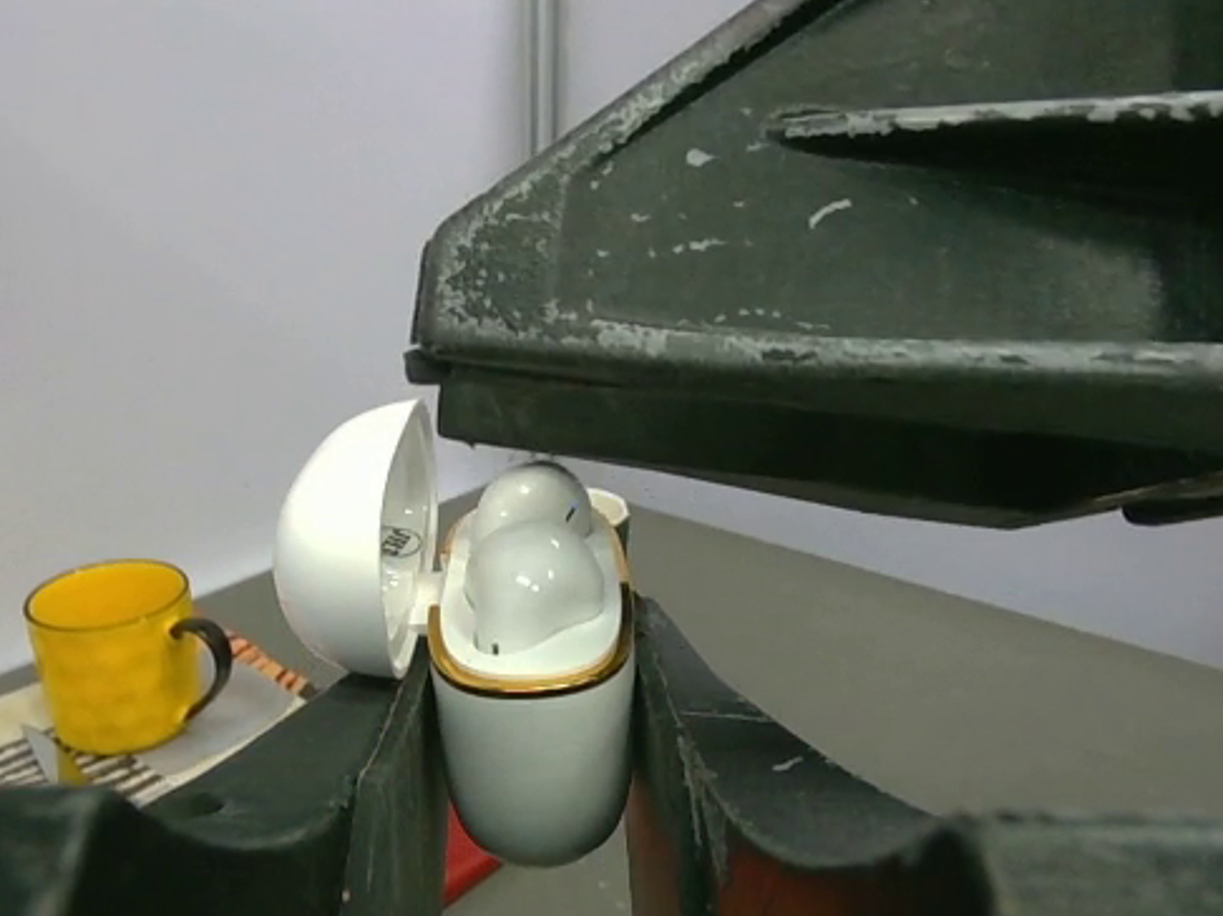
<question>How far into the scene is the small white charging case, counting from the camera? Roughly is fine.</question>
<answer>It's about 10 centimetres away.</answer>
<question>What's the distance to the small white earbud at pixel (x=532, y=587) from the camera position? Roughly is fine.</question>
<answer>I'd estimate 11 centimetres.</answer>
